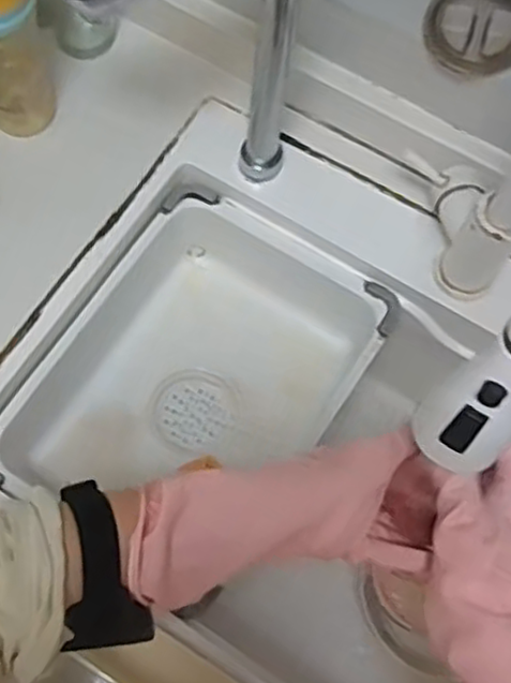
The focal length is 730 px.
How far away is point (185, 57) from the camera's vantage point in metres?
0.736

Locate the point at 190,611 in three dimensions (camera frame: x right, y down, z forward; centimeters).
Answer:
(-5.3, 22.2, 58.1)

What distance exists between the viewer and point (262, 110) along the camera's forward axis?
656 mm

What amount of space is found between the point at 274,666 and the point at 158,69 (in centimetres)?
65.6

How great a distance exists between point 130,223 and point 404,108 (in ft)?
0.883

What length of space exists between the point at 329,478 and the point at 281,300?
0.398 m

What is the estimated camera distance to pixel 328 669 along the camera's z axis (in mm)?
808

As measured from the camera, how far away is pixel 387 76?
812mm

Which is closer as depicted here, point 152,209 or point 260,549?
point 260,549

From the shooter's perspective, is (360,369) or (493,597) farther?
(360,369)

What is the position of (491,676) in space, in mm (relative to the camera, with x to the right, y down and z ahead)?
(132, 189, 412)

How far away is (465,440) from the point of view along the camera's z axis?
40.9cm

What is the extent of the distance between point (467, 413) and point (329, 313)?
1.363 feet

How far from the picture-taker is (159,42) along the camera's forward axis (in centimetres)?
72.2

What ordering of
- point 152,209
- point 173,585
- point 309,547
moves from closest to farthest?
1. point 173,585
2. point 309,547
3. point 152,209

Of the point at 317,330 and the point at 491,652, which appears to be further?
the point at 317,330

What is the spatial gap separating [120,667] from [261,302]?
0.413 meters

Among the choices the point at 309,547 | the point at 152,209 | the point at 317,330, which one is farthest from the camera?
the point at 317,330

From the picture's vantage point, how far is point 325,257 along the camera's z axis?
2.411ft

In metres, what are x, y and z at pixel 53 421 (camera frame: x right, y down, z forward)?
(-0.205, 0.082, 0.719)

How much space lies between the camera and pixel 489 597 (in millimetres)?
437

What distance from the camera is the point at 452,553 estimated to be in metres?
0.454

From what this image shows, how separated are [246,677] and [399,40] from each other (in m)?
0.633
